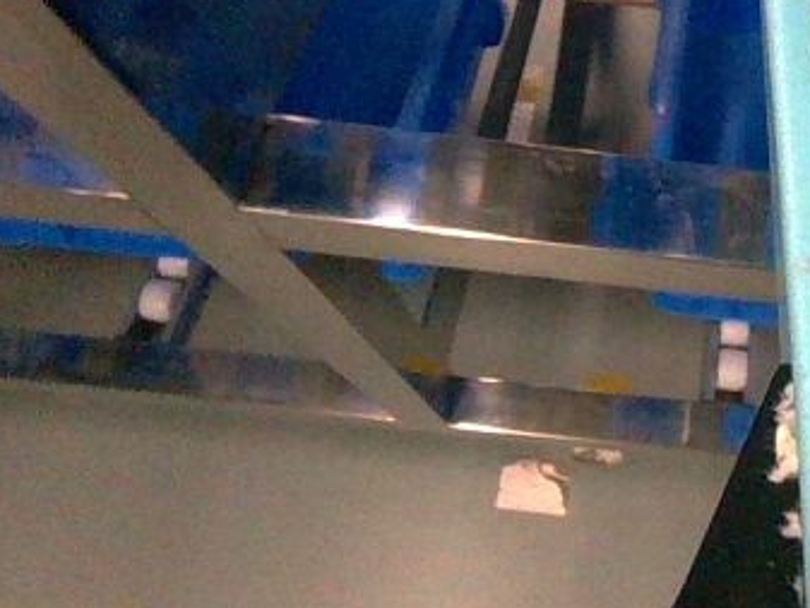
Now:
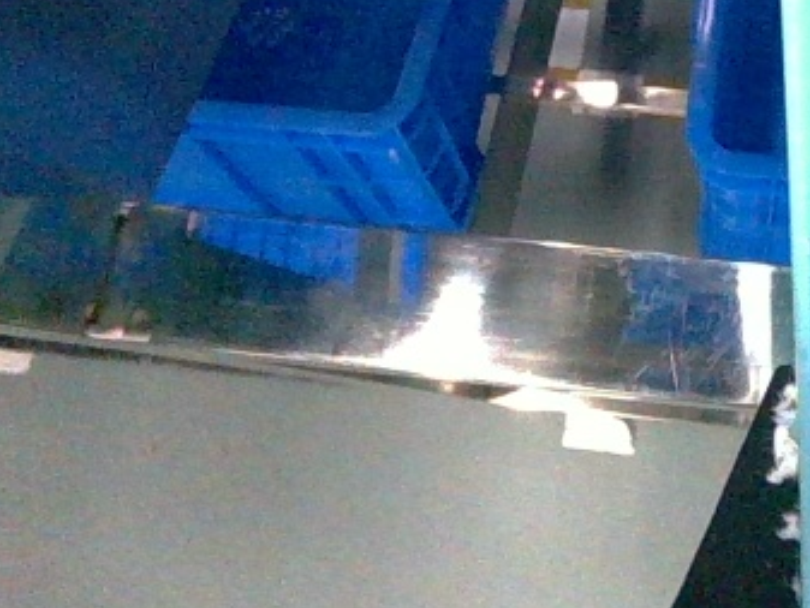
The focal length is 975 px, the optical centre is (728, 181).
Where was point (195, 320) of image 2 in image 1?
[327, 207]
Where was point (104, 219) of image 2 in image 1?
[253, 136]
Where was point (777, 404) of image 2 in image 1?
on the gripper
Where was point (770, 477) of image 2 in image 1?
on the gripper
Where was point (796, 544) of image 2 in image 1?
on the gripper
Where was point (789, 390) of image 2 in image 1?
on the gripper
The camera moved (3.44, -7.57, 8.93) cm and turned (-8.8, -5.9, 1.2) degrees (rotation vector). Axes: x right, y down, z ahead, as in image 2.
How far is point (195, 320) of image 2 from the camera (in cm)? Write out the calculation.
In image 1: (327, 207)
Lens distortion: small
Without the rotation = (327, 207) rotated by (8.8, 5.9, -1.2) degrees = (437, 65)
Shift in y = 65 - 320 = -255 px
Pixels from centre = 65 - 181 = -116 px
Depth = (focal length * move down - pixels from centre * move ahead) / shift = (975 * (-7.57) - (-116) * 8.93) / (-255) = (-7380.75 - (-1035.88)) / (-255) = -6344.87 / (-255) = 24.9 cm
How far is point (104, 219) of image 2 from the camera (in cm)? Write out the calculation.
In image 1: (253, 136)
Lens distortion: small
Without the rotation = (253, 136) rotated by (8.8, 5.9, -1.2) degrees = (362, -2)
Shift in x = 362 - 104 = 258 px
Pixels from centre = 362 - 728 = -366 px
Depth = (focal length * move right - pixels from centre * move ahead) / shift = (975 * 3.44 - (-366) * 8.93) / 258 = (3354 - (-3268.38)) / 258 = 6622.38 / 258 = 25.7 cm
